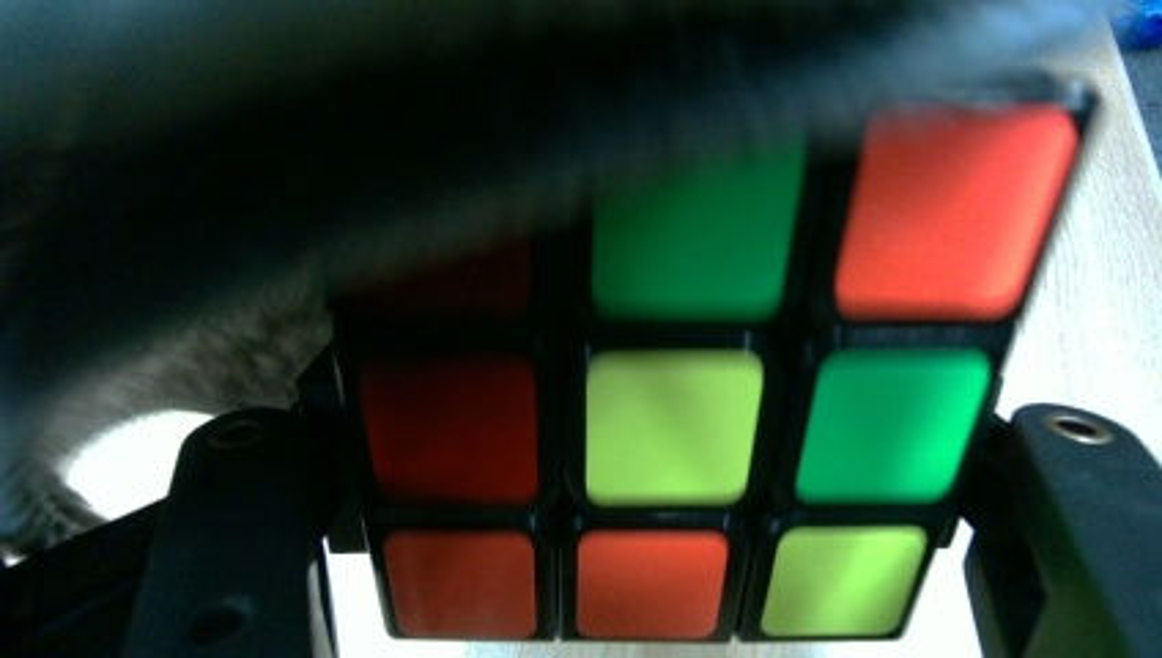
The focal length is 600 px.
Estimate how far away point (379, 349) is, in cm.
6.3
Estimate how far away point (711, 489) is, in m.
0.07
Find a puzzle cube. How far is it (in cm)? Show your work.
Location: (672, 423)
Edges: (358, 419), (1002, 363)
Span in the image = √((1002 − 358)² + (419 − 363)²) = 646 px
Real span ≈ 7.2 cm
Depth = focal length × real span ÷ span in the image = 600 × 7.2 ÷ 646 = 6.7 cm
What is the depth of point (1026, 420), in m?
0.07
